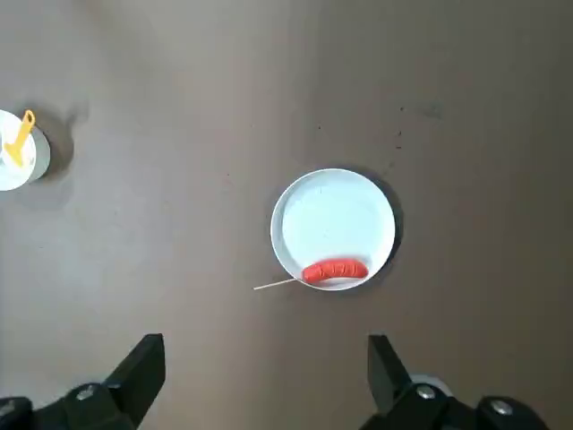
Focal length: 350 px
(1) hey which is further back, the spot at pixel [395, 414] or the spot at pixel [410, 294]
Solution: That's the spot at pixel [410, 294].
(2) How far does the spot at pixel [63, 159] lie from the point of view of this shot (centimeters)?
Solution: About 55.2 centimetres from the camera.
(3) Could you estimate how far the spot at pixel [252, 141] is from the camera (centimeters)?
Solution: The spot at pixel [252, 141] sits about 52.5 centimetres away.
(4) For this image, is the spot at pixel [469, 347] less than 90 centimetres away from the camera? Return a boolean.
Solution: true
